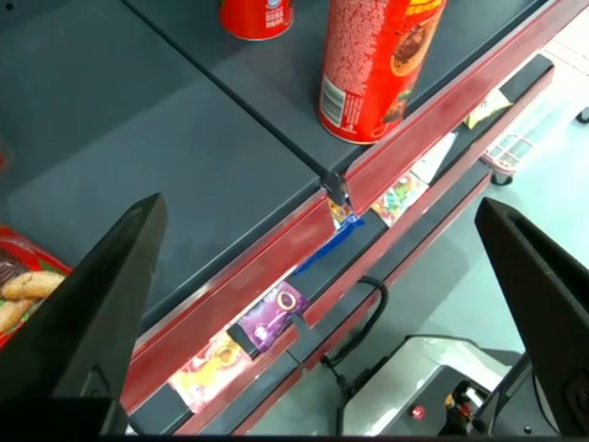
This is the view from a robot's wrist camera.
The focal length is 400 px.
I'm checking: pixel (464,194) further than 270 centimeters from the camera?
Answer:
no
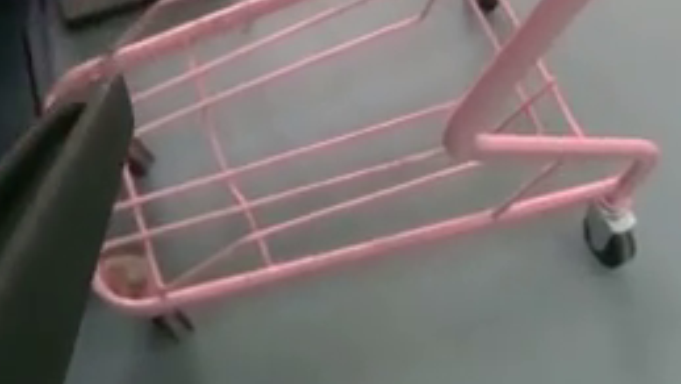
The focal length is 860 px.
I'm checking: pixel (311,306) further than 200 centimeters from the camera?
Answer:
no
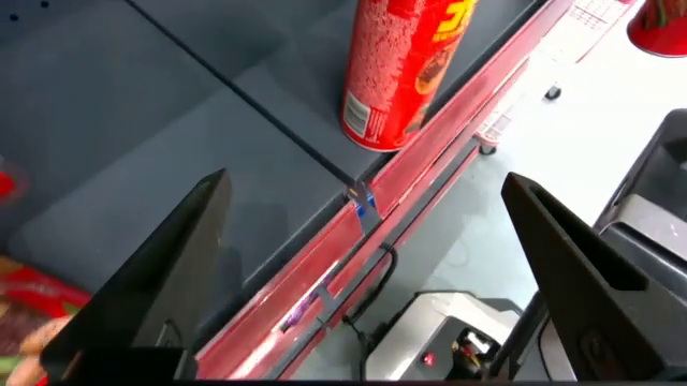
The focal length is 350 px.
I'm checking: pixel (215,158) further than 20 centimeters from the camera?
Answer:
yes
